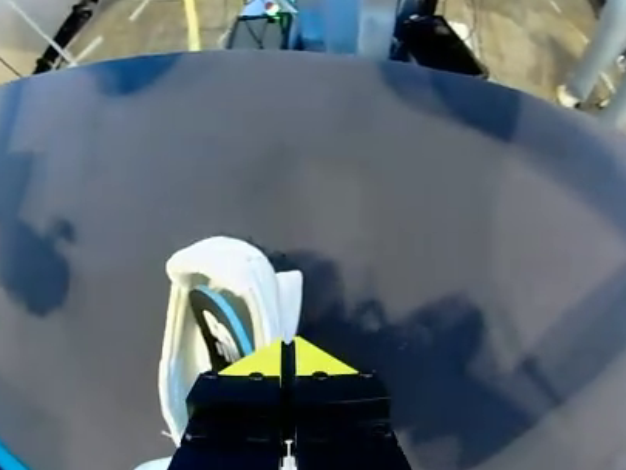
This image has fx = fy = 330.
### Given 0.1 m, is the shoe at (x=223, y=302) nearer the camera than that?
No

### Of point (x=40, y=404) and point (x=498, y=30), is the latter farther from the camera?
Yes

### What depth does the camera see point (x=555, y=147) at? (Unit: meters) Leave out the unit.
0.296

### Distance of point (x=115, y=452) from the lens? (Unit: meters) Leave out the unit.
0.257

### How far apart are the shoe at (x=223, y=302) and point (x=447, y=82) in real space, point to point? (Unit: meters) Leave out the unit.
0.324

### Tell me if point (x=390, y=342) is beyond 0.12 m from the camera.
Yes

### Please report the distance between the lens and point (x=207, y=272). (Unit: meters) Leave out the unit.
0.185

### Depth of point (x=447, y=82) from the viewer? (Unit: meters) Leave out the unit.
0.320

